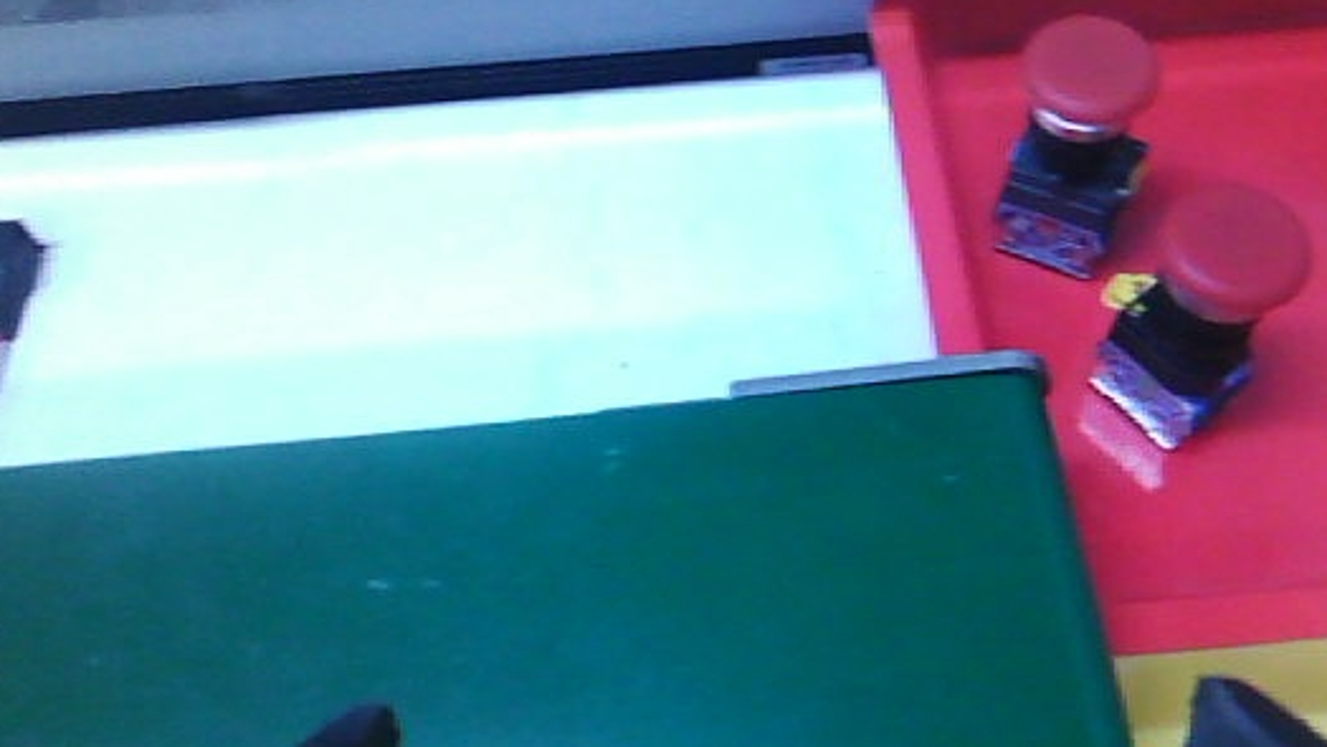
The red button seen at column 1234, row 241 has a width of 0.035 meters.
